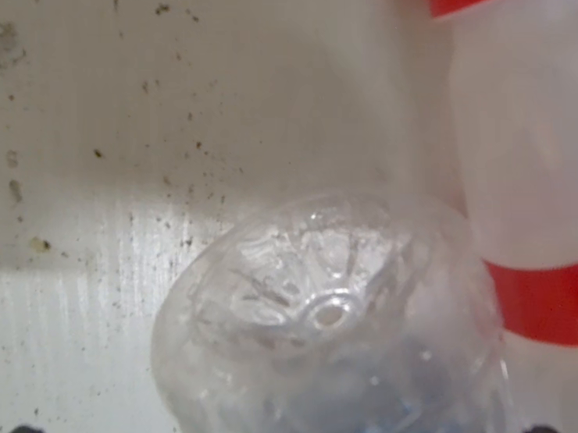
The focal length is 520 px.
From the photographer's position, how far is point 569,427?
10.2 cm

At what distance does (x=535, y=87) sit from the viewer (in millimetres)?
87

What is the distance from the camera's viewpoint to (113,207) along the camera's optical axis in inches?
4.71

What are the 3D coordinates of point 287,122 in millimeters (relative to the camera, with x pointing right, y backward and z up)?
(0, -114, 20)

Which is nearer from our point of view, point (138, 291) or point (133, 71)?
point (133, 71)

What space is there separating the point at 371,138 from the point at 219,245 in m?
0.042

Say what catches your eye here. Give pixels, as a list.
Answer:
- clear blue-label bottle (334, 391)

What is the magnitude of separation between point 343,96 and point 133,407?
93mm

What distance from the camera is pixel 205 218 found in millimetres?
122

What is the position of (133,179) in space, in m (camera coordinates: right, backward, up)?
(-0.035, -0.117, 0.008)

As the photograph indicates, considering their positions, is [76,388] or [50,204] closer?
[50,204]

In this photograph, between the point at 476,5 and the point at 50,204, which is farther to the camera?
the point at 50,204

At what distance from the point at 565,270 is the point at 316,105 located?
0.184 ft

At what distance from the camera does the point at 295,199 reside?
0.122 m

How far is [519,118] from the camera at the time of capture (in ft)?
0.293

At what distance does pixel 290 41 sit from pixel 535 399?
0.082 metres

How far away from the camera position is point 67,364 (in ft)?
0.445

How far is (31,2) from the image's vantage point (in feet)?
0.328
